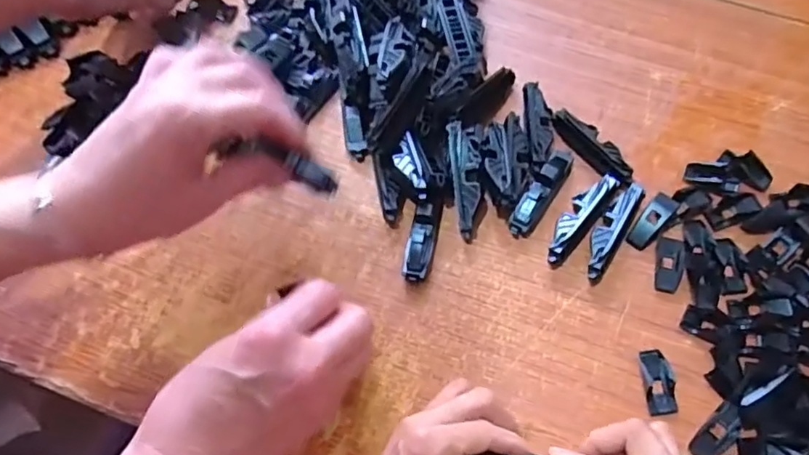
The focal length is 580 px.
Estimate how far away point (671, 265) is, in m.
0.407
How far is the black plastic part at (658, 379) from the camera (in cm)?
37.5
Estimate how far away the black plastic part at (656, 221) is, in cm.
41.7
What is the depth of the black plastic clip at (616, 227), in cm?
41.6
